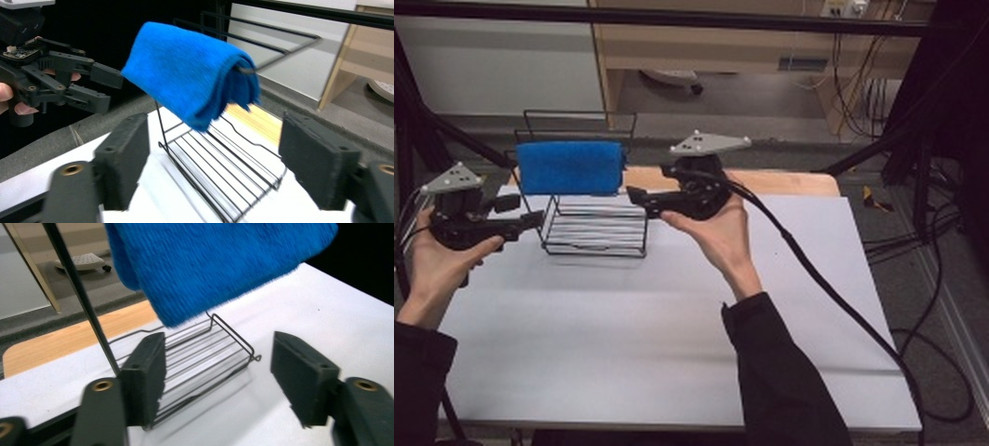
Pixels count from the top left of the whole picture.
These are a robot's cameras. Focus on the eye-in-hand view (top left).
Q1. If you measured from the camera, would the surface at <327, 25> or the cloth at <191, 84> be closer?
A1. The cloth at <191, 84>

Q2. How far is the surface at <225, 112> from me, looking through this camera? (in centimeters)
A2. Approximately 52.6cm

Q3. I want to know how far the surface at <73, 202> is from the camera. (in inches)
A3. Approximately 2.1in

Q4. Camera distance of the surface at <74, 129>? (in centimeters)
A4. Approximately 142.2cm

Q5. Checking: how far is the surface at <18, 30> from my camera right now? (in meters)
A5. Approximately 0.209m

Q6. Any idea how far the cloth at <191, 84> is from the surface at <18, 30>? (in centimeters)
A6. Approximately 19.7cm

